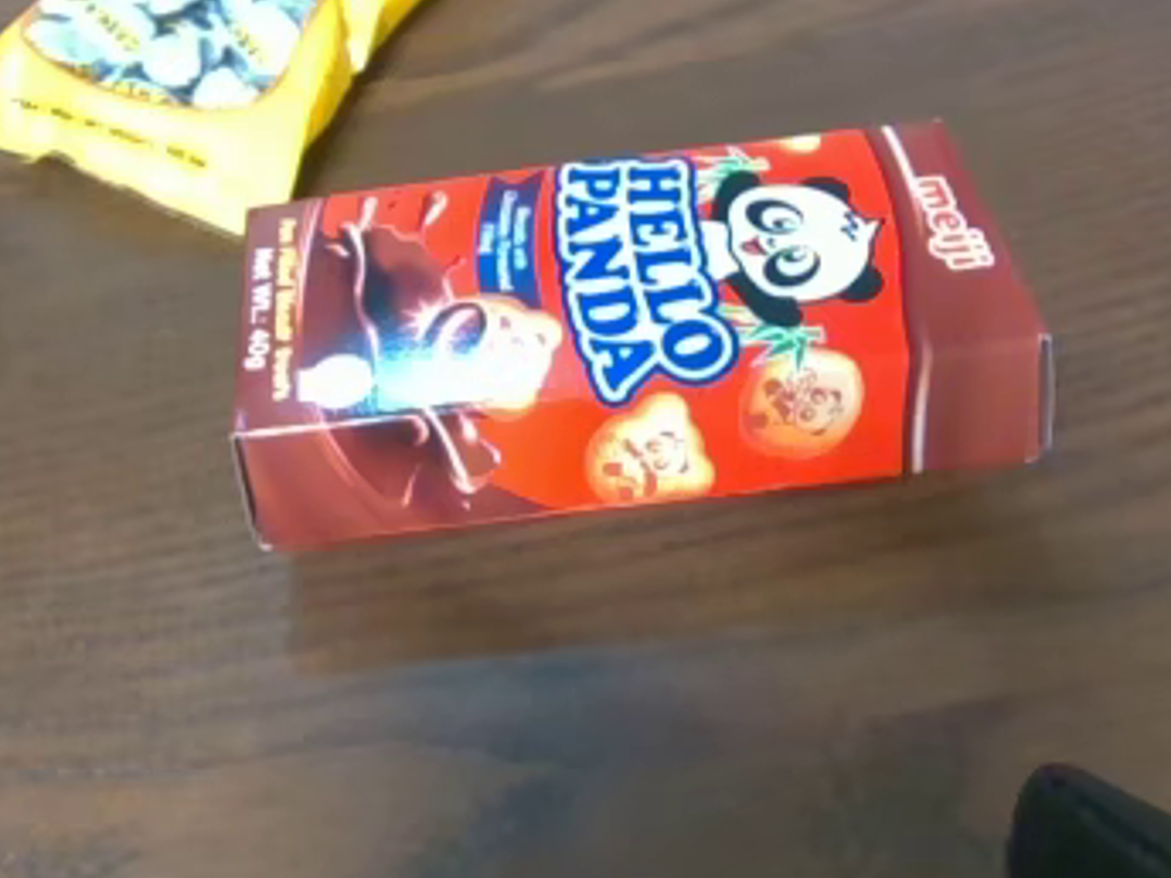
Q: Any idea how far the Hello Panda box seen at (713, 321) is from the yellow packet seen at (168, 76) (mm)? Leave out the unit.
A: 164
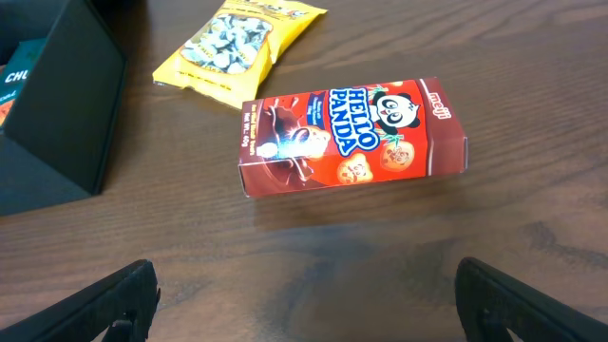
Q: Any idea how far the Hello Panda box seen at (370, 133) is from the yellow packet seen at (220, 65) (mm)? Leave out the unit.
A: 162
